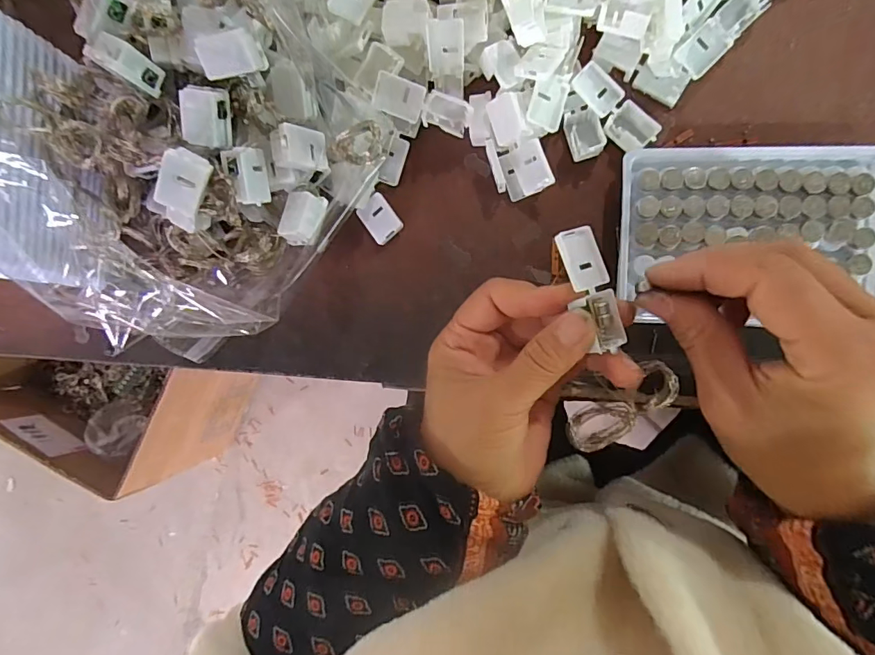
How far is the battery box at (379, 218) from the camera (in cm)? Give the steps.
Edges: (366, 201), (393, 237)
True span: about 2.8 cm
Span in the image = sqrt((393 - 366)^2 + (237 - 201)^2) = 45 px
Focal length: about 480 px
Distance from the camera = focal length * true span / span in the image = 480 * 2.8 / 45 = 29.9 cm
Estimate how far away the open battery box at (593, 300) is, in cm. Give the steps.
Edges: (569, 229), (607, 353)
True span: about 5.9 cm
Span in the image = sqrt((607 - 569)^2 + (353 - 229)^2) = 130 px
Distance from the camera = focal length * true span / span in the image = 480 * 5.9 / 130 = 21.8 cm
